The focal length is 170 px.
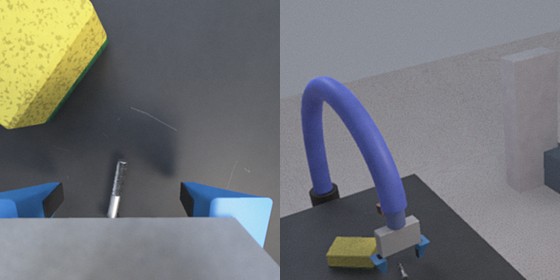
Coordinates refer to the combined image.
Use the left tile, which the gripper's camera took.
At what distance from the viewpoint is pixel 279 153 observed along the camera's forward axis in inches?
5.07

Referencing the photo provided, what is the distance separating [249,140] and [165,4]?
0.108 metres

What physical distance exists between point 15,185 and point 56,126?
6.4 cm

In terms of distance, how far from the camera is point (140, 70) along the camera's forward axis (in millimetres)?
117

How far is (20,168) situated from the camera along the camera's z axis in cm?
13.2

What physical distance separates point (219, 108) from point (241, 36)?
0.153 ft

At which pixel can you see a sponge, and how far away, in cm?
(31, 50), 7.8 cm

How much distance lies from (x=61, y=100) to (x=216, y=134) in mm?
113

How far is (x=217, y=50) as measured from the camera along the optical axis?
115 millimetres

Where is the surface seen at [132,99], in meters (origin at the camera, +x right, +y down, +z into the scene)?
(-0.005, -0.029, 0.121)

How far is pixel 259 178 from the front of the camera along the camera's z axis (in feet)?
0.435

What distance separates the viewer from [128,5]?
0.361ft

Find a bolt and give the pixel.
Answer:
(116, 190)

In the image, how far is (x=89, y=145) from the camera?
12.8cm

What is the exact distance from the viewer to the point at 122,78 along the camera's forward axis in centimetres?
11.8

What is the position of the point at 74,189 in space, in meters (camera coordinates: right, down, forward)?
(-0.054, 0.041, 0.135)
